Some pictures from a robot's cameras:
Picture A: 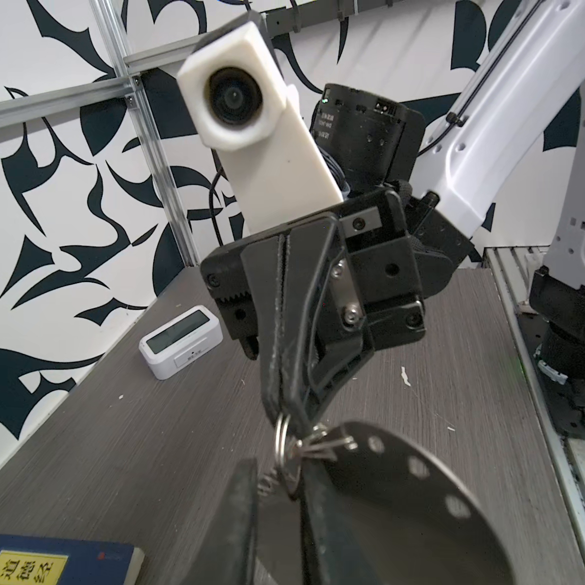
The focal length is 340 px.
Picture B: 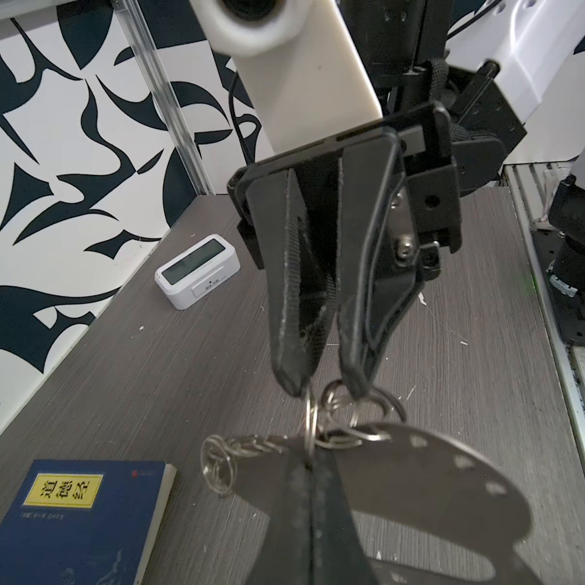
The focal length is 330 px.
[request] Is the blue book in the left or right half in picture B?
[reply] left
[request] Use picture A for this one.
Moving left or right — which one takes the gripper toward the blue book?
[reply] left
